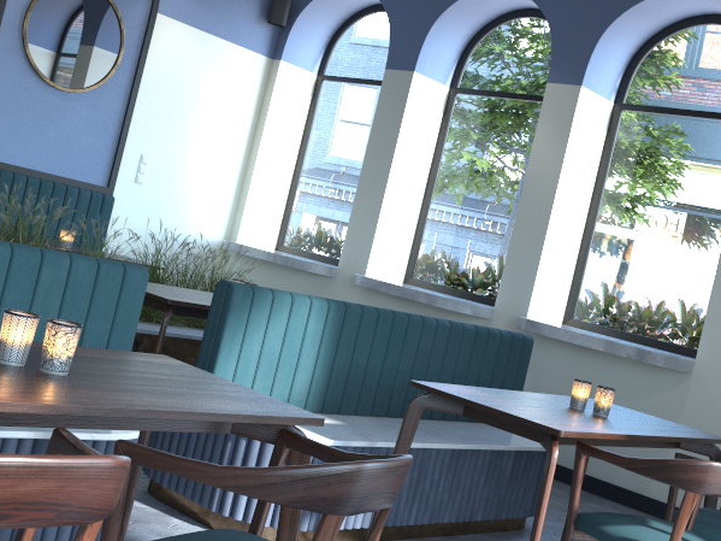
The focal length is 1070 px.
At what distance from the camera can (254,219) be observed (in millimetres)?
9739

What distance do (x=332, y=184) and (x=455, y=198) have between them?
1415 millimetres

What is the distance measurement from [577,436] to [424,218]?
5.26 meters

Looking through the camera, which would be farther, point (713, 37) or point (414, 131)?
point (414, 131)

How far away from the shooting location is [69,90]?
8285 millimetres

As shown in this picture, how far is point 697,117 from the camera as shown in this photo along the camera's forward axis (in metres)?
7.32

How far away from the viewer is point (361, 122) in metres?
9.51

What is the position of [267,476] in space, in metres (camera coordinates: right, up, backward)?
(-0.18, -0.40, -2.09)

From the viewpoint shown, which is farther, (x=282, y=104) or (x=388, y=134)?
(x=282, y=104)

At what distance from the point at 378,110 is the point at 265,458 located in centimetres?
503

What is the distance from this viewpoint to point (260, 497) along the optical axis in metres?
2.10

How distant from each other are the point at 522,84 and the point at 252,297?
4.68 meters

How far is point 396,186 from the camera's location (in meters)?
8.62

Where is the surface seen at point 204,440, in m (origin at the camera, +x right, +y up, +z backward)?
(-0.61, -0.67, -4.29)

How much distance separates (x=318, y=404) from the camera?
4.71 meters

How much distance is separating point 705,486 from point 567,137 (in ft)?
14.2

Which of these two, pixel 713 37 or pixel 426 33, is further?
pixel 426 33

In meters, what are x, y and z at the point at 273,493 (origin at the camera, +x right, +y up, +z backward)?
(-0.17, -0.43, -2.09)

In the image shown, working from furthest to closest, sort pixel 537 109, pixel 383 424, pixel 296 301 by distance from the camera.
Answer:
pixel 537 109 → pixel 383 424 → pixel 296 301

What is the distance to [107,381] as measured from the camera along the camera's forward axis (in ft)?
8.44

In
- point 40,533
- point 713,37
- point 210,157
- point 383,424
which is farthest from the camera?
point 210,157

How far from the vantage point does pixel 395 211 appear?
8.66 m

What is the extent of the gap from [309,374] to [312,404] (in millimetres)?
142
